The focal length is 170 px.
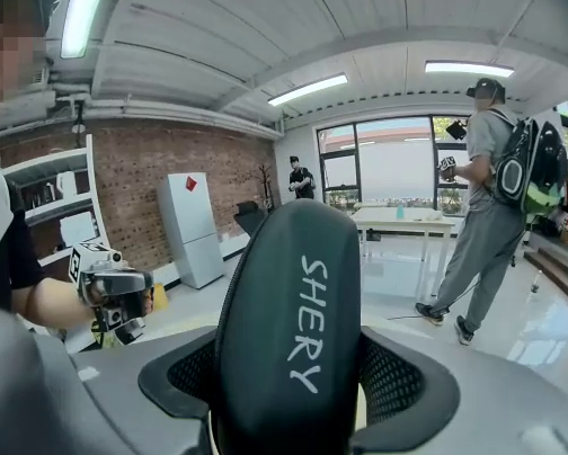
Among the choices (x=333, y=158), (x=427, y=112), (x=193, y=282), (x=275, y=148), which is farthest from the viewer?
(x=275, y=148)

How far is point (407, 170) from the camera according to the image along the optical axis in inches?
125.03

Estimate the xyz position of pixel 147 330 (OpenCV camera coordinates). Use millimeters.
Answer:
(-1519, 1070, 1373)

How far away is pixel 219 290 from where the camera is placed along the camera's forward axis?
2.141 m

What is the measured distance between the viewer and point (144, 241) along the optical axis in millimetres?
2068

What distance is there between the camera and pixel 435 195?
9.605ft

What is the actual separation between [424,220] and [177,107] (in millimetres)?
3347

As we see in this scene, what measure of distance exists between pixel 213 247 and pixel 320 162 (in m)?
3.293

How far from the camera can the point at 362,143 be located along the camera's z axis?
3.587m

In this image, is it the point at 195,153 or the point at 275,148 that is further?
the point at 275,148

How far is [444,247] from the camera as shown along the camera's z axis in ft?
4.039

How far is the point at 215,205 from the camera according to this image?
3.145 metres

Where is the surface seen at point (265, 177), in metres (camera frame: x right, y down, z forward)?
(-0.448, -1.209, 4.050)

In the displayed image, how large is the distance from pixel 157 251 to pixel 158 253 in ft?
0.132

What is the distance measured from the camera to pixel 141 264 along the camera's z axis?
2.010 meters

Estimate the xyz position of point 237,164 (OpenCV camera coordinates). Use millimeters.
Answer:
(-1007, -1357, 3565)

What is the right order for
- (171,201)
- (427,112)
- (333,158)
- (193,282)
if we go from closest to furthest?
(171,201) → (193,282) → (427,112) → (333,158)

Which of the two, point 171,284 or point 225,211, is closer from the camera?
point 171,284

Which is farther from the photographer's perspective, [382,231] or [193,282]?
[382,231]

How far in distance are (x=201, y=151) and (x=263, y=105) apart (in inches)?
61.52

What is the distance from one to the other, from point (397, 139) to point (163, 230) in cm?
480.7

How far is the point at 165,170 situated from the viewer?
231.4cm

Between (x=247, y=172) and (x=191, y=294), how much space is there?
109.98 inches
